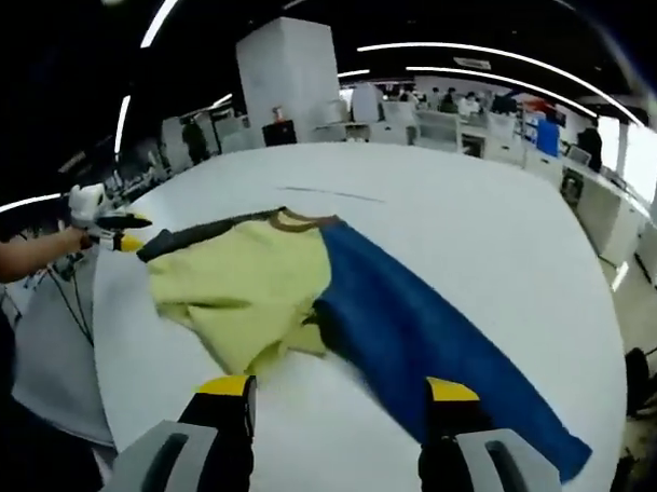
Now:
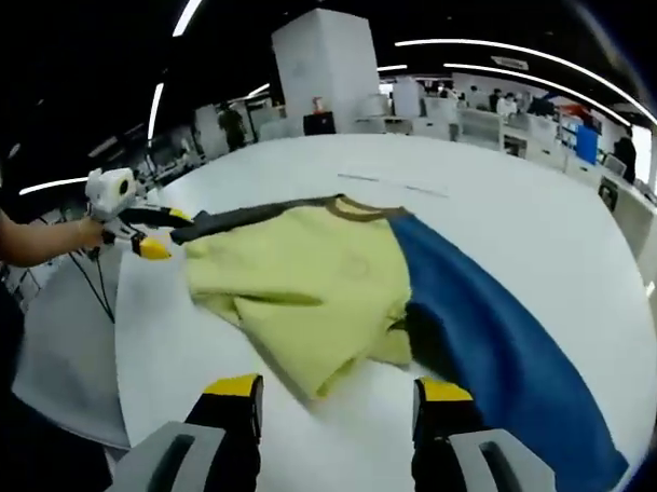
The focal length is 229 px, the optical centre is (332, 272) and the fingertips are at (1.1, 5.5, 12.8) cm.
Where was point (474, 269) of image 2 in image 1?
[396, 269]
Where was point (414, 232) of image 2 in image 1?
[343, 239]
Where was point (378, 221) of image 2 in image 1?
[311, 231]
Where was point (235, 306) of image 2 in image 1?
[190, 314]
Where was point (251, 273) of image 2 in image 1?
[203, 284]
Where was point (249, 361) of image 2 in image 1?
[203, 361]
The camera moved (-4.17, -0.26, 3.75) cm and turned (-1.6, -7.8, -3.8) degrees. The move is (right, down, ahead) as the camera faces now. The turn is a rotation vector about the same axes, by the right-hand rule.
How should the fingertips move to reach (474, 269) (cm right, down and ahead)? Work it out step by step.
Match in image 1: (396, 269)
Lens distortion: too large to triangulate
Depth by eye ≈ 21.4 cm
Right of the camera ≈ 15.3 cm
Down from the camera ≈ -0.4 cm
Offset = (right, down, depth) - fingertips = (15.3, -0.4, 21.4) - (1.1, 5.5, 12.8) = (14.2, -5.9, 8.6) cm
If I closed now, would that point be between the fingertips? no
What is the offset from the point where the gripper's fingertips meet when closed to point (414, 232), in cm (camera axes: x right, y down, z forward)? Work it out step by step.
Match in image 1: (343, 239)
Lens distortion: too large to triangulate
Depth by eye ≈ 27.7 cm
Right of the camera ≈ 10.5 cm
Down from the camera ≈ -5.1 cm
Offset = (right, down, depth) - fingertips = (10.5, -5.1, 27.7) - (1.1, 5.5, 12.8) = (9.4, -10.6, 14.9) cm
If I closed now, would that point be between the fingertips? no
